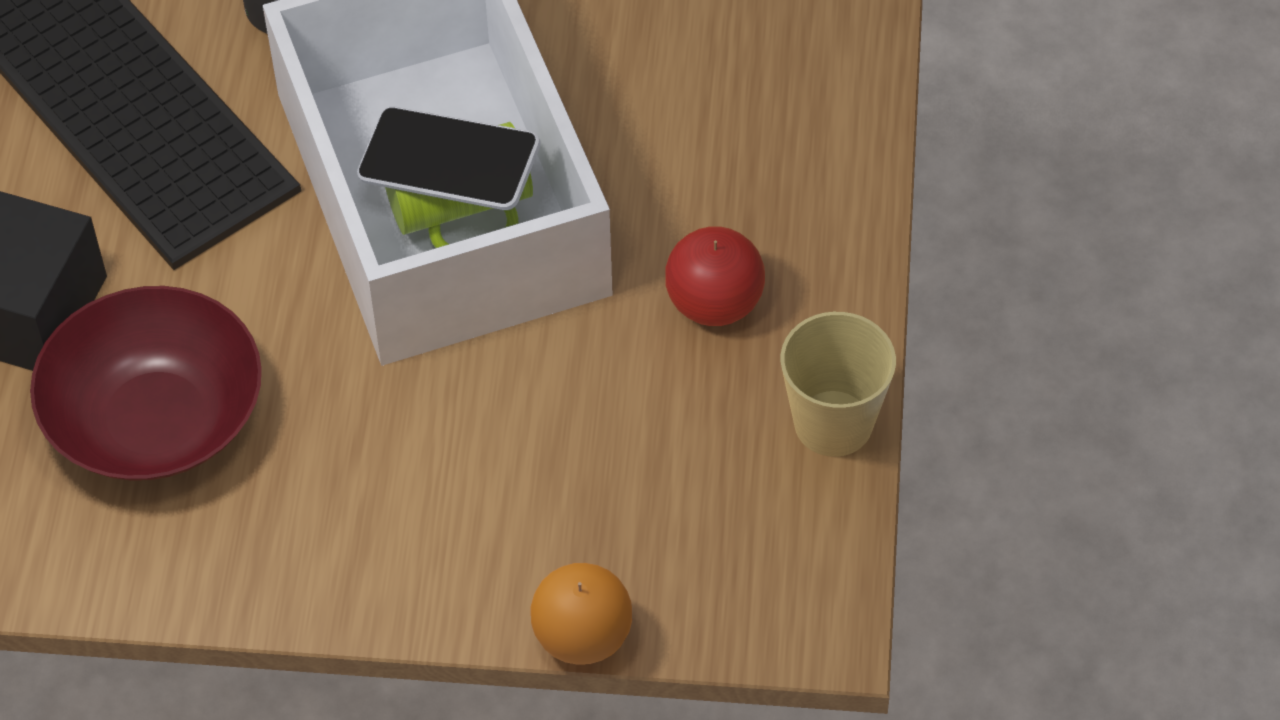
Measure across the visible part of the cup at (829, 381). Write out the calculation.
Physical size: about 11.2 cm
Edges: (805, 445), (855, 314)
Size in the image = sqrt((855 - 805)^2 + (445 - 314)^2) = 140 px
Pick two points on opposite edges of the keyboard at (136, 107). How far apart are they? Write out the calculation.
Physical size: about 13.3 cm
Edges: (77, 160), (187, 63)
Size in the image = sqrt((187 - 77)^2 + (160 - 63)^2) = 147 px
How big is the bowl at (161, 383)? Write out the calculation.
Physical size: about 18.2 cm
Edges: (31, 383), (260, 383)
Size in the image = 260 - 31 = 229 px
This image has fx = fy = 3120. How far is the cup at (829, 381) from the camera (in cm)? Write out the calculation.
Distance from the camera = focal length * physical size / size in the image = 3120 * 11.2 / 140 = 249.6 cm
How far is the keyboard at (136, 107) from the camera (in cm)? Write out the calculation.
Distance from the camera = focal length * physical size / size in the image = 3120 * 13.3 / 147 = 282.3 cm
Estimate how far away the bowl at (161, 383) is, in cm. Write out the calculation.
Distance from the camera = focal length * physical size / size in the image = 3120 * 18.2 / 229 = 248.0 cm
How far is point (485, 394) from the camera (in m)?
2.522
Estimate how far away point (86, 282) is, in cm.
255.0
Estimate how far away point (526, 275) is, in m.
2.508
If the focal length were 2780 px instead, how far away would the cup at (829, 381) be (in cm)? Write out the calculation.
Distance from the camera = focal length * physical size / size in the image = 2780 * 11.2 / 140 = 222.4 cm
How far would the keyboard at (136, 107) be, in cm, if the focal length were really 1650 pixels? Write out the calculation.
Distance from the camera = focal length * physical size / size in the image = 1650 * 13.3 / 147 = 149.3 cm
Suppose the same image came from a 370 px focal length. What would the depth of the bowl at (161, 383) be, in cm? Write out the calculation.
Distance from the camera = focal length * physical size / size in the image = 370 * 18.2 / 229 = 29.4 cm
